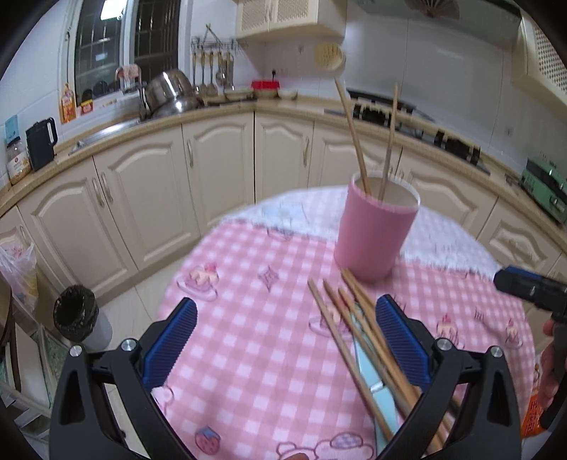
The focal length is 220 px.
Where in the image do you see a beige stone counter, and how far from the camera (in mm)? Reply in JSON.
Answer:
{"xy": [168, 123], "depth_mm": 763}

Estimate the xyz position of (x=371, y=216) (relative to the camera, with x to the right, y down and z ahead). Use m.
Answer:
(0.084, -0.020, 0.201)

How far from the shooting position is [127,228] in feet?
2.76

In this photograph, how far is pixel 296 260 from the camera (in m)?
0.28

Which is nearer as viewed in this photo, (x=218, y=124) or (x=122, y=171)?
(x=122, y=171)

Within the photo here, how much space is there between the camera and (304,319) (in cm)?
21.3

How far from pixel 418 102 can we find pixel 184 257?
167.6 centimetres

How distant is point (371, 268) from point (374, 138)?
0.68 meters

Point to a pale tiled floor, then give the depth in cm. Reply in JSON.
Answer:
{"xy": [142, 294], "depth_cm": 98.4}

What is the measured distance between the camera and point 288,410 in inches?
5.52

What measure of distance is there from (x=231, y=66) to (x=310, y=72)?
0.61 meters

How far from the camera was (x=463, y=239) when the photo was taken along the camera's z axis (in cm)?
33.0

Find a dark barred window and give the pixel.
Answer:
(121,46)

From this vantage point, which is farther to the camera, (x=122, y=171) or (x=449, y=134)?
(x=122, y=171)

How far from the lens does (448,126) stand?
0.86m

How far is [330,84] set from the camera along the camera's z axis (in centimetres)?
122.6

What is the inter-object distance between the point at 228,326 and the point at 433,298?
0.26m

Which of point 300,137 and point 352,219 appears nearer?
point 352,219

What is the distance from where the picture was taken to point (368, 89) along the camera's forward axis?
1077 millimetres

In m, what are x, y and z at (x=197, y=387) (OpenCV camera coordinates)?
(-0.078, 0.133, 0.147)
